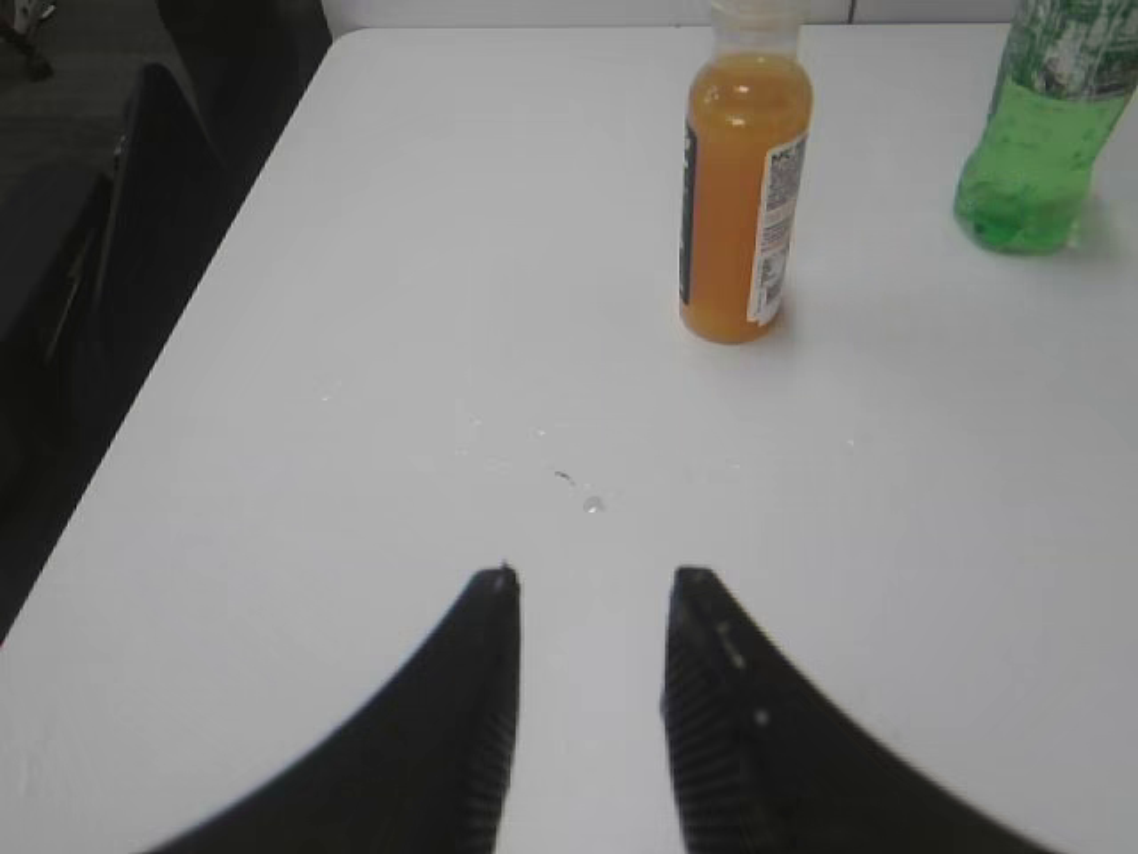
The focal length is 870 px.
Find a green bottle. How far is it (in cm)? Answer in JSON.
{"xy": [1069, 70], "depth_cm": 38.9}
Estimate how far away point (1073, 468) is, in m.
0.390
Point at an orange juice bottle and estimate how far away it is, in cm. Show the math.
Pixel: (753, 96)
Endpoints: (684, 168), (800, 173)
Span in the image = √((800 - 684)² + (173 - 168)²) = 116 px
Physical span ≈ 4.8 cm
Depth = focal length × physical span / span in the image = 870 × 4.8 / 116 = 36.0 cm
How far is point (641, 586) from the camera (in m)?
0.371
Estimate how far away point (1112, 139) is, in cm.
52.9
